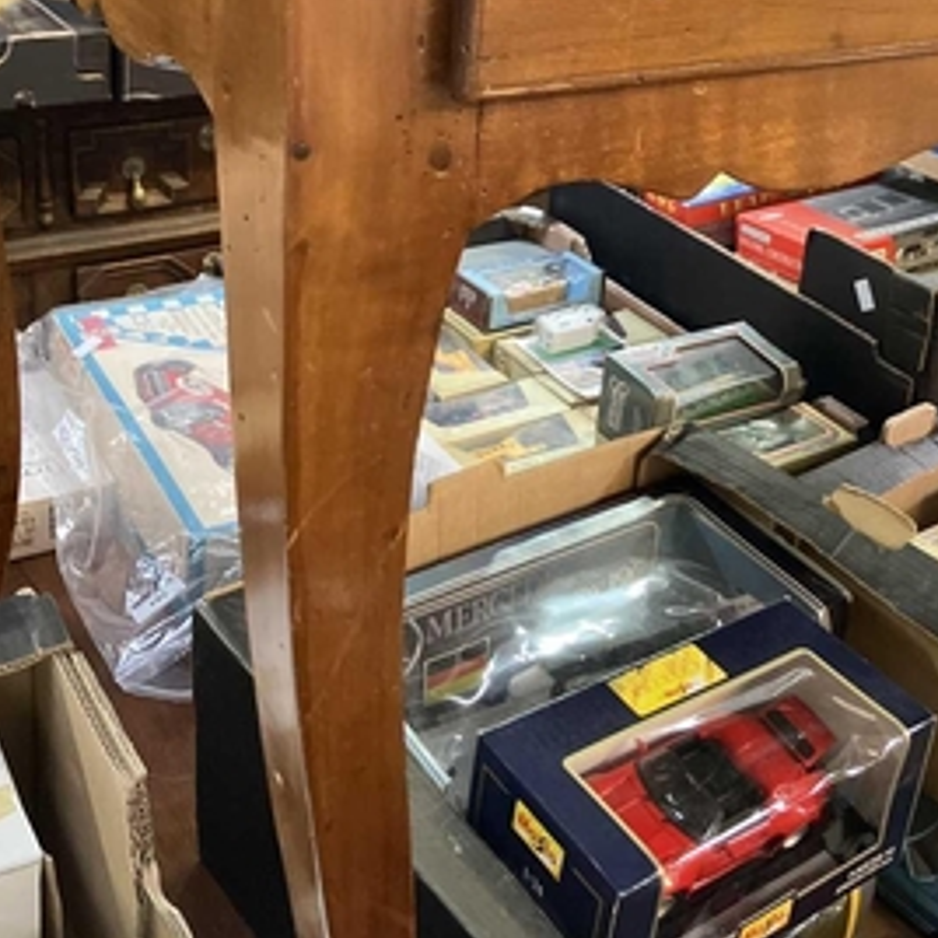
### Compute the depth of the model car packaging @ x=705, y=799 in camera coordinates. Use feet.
3 ft.

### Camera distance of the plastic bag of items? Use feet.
5 ft.

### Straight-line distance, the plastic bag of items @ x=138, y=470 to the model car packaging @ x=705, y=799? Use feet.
2 ft.

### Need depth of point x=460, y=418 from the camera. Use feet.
5 ft.

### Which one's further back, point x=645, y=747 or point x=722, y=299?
Point x=722, y=299.

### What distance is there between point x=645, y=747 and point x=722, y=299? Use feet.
2 ft.

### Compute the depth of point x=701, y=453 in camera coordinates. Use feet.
4 ft.

